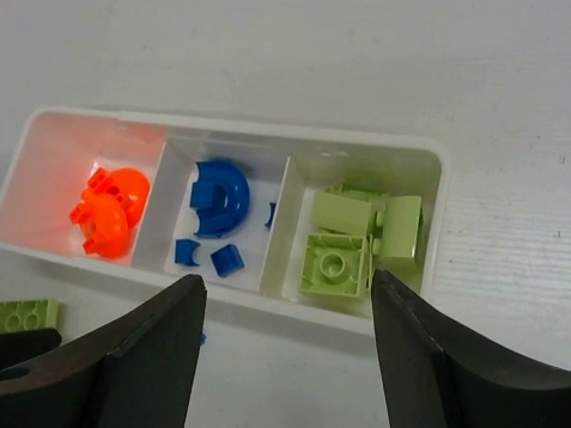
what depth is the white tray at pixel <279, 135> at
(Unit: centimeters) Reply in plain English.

The distance between the lens and the white tray at pixel <279, 135> is 25.7 centimeters.

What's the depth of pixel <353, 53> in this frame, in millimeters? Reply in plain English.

The distance between the lens and pixel <353, 53> is 327 millimeters.

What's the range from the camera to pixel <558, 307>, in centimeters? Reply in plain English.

The depth of pixel <558, 307> is 24.5 centimeters.

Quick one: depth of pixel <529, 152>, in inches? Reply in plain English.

Pixel <529, 152> appears at a camera distance of 10.7 inches.

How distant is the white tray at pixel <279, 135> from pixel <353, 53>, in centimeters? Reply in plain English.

The actual distance between pixel <353, 53> and the white tray at pixel <279, 135> is close to 11.1 centimeters.

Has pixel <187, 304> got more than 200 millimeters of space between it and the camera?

no

